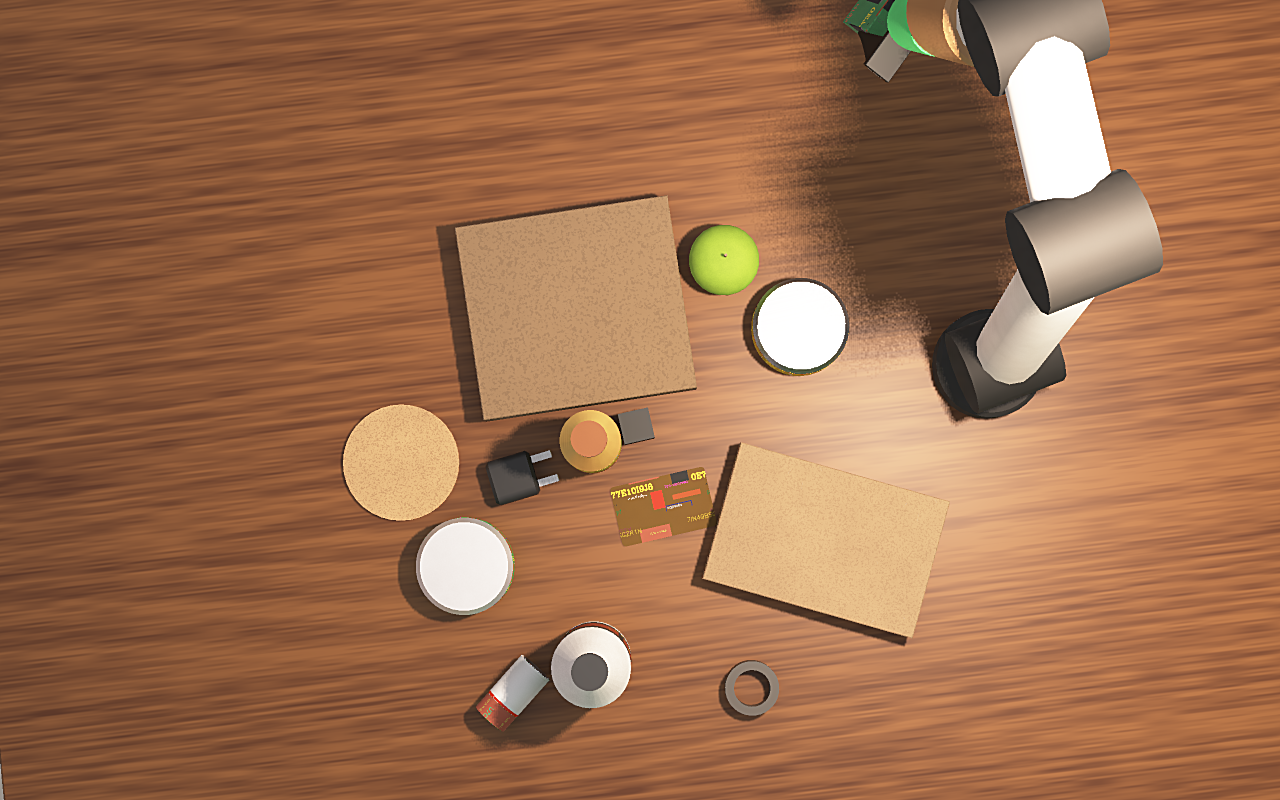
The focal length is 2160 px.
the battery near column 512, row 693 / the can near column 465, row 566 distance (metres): 0.12
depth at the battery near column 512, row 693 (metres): 1.88
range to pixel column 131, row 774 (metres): 1.91
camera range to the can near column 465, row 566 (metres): 1.88
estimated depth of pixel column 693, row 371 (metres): 1.89
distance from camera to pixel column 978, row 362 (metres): 1.79
